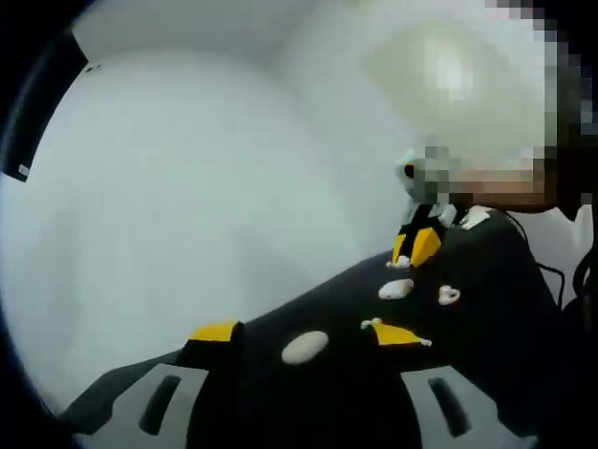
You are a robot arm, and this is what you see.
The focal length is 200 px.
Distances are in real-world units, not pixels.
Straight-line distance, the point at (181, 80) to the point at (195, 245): 37 inches.
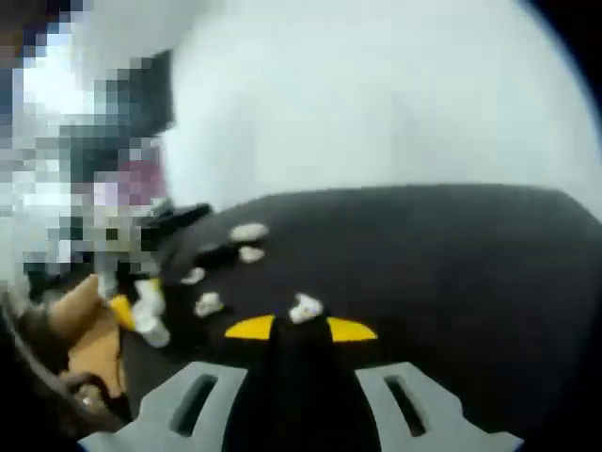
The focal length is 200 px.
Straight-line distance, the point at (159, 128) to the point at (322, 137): 24 inches.
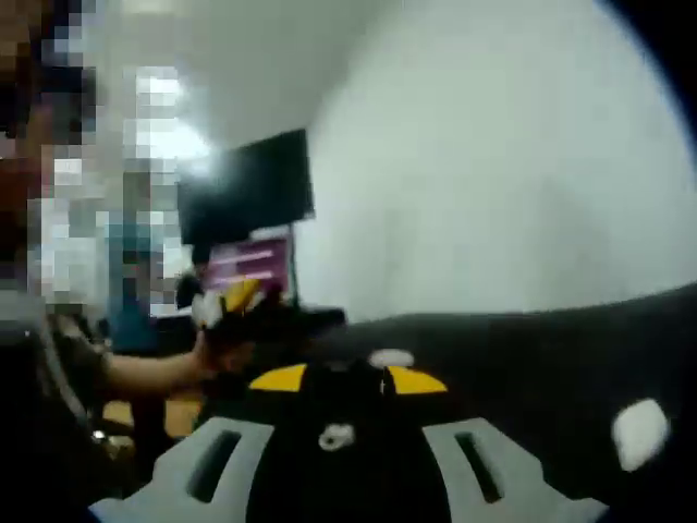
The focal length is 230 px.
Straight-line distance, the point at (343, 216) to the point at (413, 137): 28 inches.
